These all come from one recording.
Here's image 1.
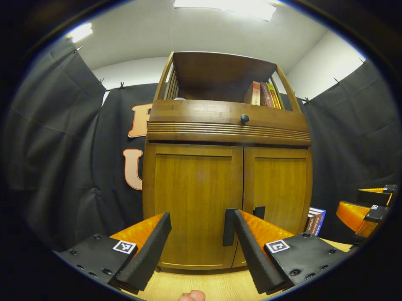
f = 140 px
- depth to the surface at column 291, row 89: 18.8 in.
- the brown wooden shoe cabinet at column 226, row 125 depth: 15.2 in.
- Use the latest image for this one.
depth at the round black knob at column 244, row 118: 14.8 in.
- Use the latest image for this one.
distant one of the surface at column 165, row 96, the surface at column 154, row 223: The surface at column 165, row 96.
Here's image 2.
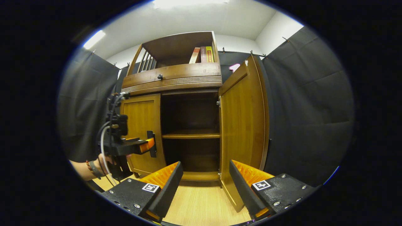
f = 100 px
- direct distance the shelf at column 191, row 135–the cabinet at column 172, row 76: 13.4 in.
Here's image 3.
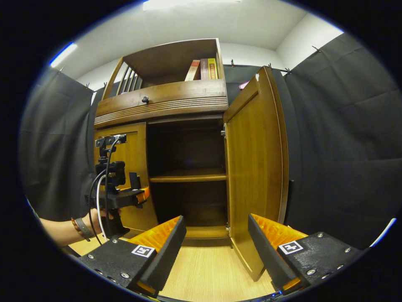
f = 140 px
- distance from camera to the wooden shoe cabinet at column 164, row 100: 18.0 in.
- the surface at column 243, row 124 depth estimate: 10.1 in.
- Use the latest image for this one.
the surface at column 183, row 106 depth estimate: 17.6 in.
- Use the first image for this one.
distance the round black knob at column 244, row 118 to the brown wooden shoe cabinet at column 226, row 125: 2.3 in.
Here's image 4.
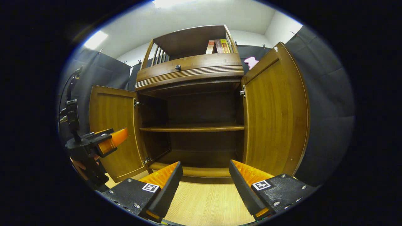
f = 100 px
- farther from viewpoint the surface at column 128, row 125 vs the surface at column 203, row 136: The surface at column 203, row 136.
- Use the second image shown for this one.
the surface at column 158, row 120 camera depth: 17.8 in.
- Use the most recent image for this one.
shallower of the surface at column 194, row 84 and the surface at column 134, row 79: The surface at column 194, row 84.
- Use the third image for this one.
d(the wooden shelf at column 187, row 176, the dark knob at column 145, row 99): 14.4 in.
